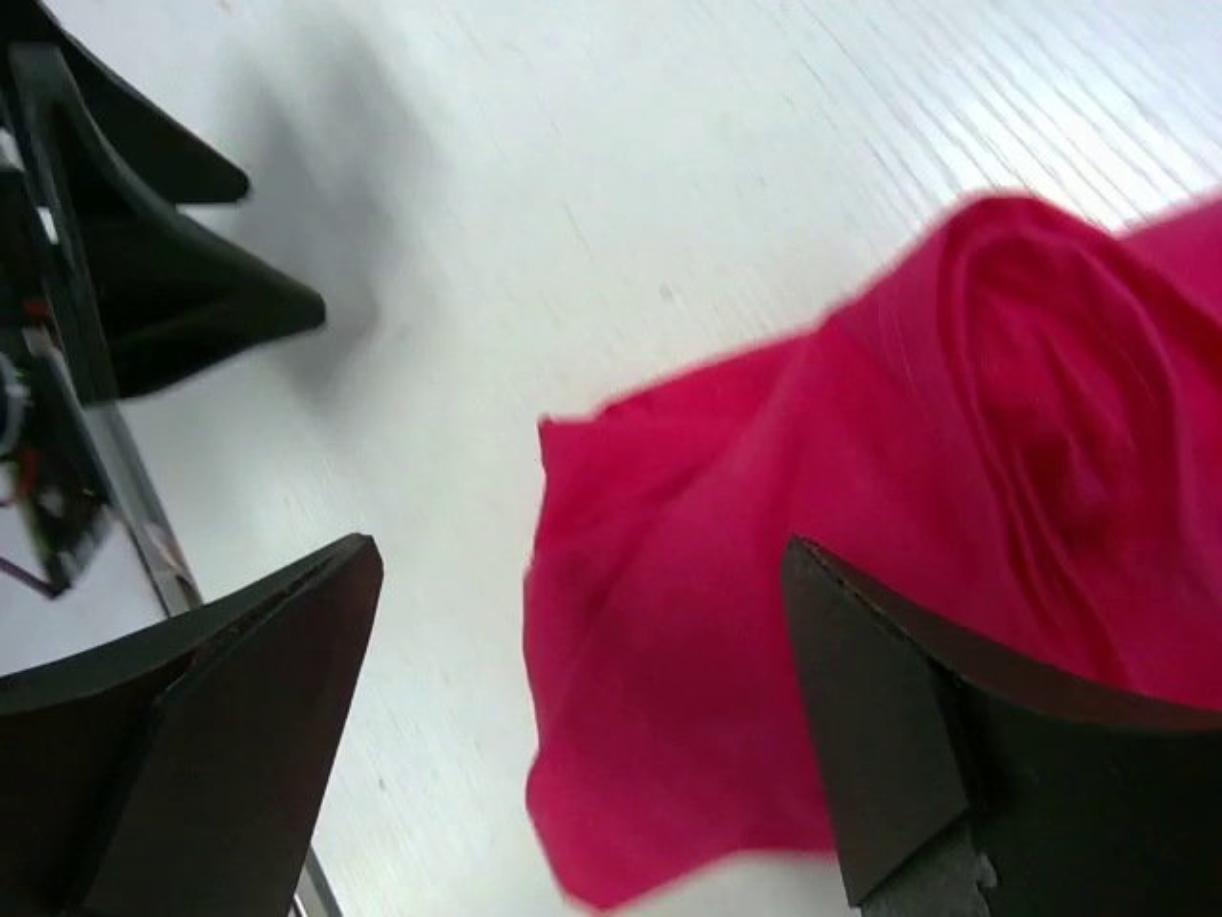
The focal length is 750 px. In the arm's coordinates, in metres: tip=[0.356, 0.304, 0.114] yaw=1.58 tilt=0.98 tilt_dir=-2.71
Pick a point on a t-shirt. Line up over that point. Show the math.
T-shirt: at (898, 554)
Where the gripper would land: (704, 527)
Offset right in the picture ≈ 0.049 m
Offset up in the picture ≈ -0.003 m
Picture right, in the arm's axes = (cos(yaw), sin(yaw)) = (cos(1.58), sin(1.58)) = (-0.009, 1.000)
Picture up, in the arm's axes = (-sin(yaw), cos(yaw)) = (-1.000, -0.009)
Move = offset right × picture right + offset up × picture up = 0.049 × (-0.009, 1.000) + (-0.003) × (-1.000, -0.009) = (0.003, 0.049) m
New position = tip + move = (0.356, 0.304) + (0.003, 0.049) = (0.359, 0.353) m
Length of the move = √(0.003² + 0.049²) = 0.049 m
Lined up already (within 0.02 m)? 0.049 ≥ 0.02, so no
